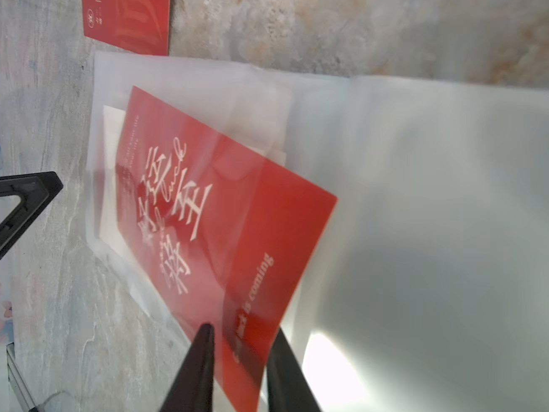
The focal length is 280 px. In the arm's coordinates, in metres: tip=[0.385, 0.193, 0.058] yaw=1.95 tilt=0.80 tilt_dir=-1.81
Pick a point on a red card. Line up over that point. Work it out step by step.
Red card: at (208, 258)
Going straight down, the gripper lands at: (246, 338)
Error right in the image ≈ -0.021 m
Error up in the image ≈ 0.021 m
Image right, in the arm's axes = (cos(yaw), sin(yaw)) = (cos(1.95), sin(1.95)) = (-0.370, 0.929)
Image up, in the arm's axes = (-sin(yaw), cos(yaw)) = (-0.929, -0.370)
Move = error right * image right + error up * image up = -0.021 * (-0.370, 0.929) + 0.021 * (-0.929, -0.370) = (-0.012, -0.027) m
Target = tip + move = (0.385, 0.193) + (-0.012, -0.027) = (0.373, 0.166) m
Length of the move = sqrt((-0.012)^2 + (-0.027)^2) = 0.030 m
Lined up before the move (within 0.02 m)? 0.030 >= 0.02, so no
